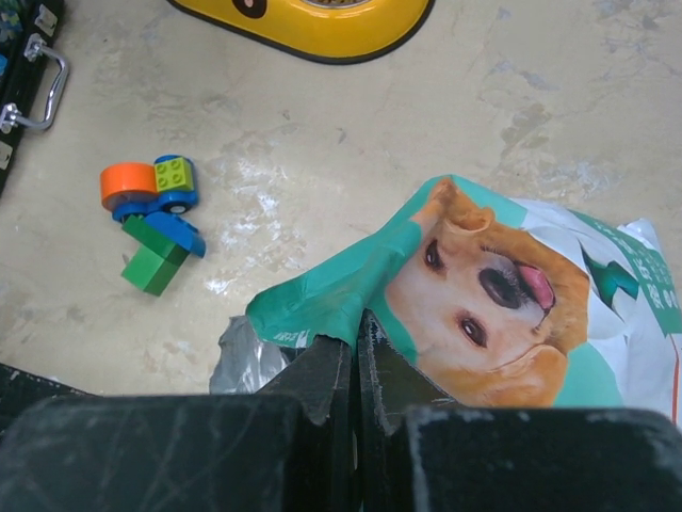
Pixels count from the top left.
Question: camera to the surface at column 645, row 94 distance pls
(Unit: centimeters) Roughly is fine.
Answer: Approx. 47 centimeters

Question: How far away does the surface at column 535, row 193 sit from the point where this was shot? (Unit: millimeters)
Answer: Approx. 460 millimeters

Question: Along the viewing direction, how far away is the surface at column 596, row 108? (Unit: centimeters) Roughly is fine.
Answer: Approx. 47 centimeters

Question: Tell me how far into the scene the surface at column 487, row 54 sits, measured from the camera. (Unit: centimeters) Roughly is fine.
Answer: Approx. 51 centimeters

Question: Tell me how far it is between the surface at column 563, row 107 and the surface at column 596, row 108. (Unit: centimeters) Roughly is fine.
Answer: Approx. 3 centimeters

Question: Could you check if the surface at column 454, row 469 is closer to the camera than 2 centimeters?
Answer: No

